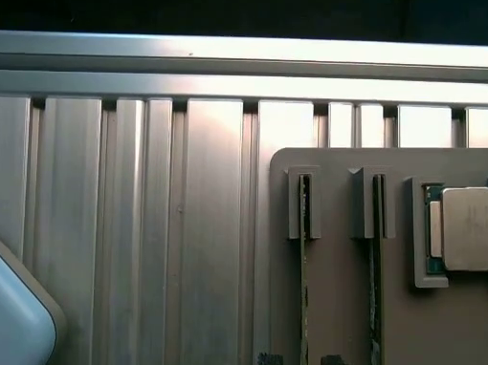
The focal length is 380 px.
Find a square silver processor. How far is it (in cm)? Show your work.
Location: (477, 214)
Endpoints: (479, 187), (479, 270)
Apparent span = 270 - 187 = 83 px
Actual span ≈ 4.3 cm
Depth = focal length * actual span / apparent span = 380 * 4.3 / 83 = 19.7 cm
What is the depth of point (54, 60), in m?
0.213
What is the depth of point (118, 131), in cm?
21.2
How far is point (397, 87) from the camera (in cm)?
21.7
